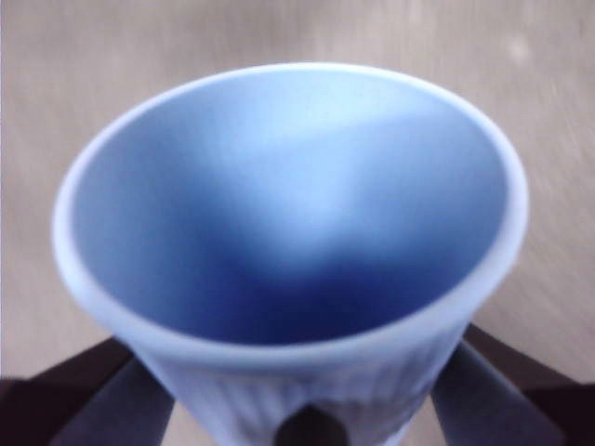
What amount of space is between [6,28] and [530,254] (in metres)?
0.316

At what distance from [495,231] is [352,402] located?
36mm

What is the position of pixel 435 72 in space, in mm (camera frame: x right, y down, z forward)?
(82, -93, 264)

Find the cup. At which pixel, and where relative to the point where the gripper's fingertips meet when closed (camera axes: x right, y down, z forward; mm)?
(289,232), offset (-4, -23, -8)

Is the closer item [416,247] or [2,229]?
[416,247]

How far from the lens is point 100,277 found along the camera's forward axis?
0.071 m

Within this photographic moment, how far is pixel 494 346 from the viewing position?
0.097m

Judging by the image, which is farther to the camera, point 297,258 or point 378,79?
point 297,258

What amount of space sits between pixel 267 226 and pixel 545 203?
197 mm

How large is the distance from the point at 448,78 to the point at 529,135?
0.199 ft

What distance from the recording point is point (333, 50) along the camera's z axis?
0.259 metres

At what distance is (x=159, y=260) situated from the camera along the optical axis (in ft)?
0.315

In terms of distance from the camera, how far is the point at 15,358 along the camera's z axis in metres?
0.181

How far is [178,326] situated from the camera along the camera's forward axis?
10.3 centimetres

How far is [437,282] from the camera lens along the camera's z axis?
98 millimetres

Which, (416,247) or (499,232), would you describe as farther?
(416,247)

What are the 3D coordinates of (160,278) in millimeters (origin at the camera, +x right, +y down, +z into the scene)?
(-33, 13, 96)

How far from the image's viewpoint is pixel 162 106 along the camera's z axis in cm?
9.2
